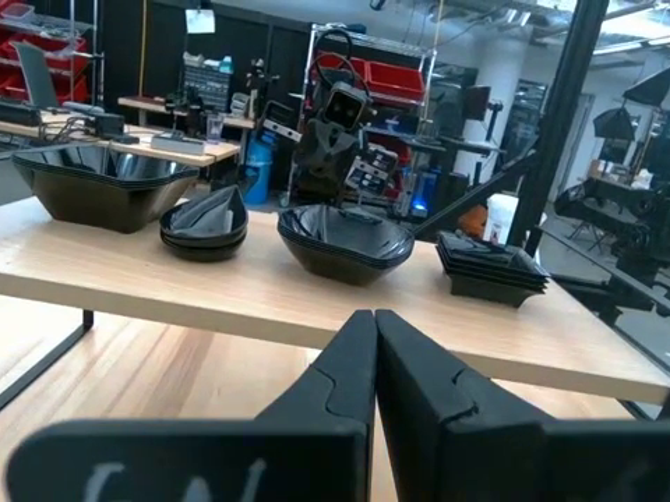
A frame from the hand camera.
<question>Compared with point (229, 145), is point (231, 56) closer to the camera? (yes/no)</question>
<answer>no</answer>
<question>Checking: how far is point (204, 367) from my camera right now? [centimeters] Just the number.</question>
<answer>41</answer>
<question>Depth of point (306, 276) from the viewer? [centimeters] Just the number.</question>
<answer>27</answer>
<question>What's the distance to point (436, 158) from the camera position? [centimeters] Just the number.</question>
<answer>362</answer>
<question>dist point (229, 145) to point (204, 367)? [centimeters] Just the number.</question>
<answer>194</answer>
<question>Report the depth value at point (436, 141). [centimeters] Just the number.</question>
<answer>358</answer>
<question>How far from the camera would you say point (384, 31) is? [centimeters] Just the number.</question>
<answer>379</answer>
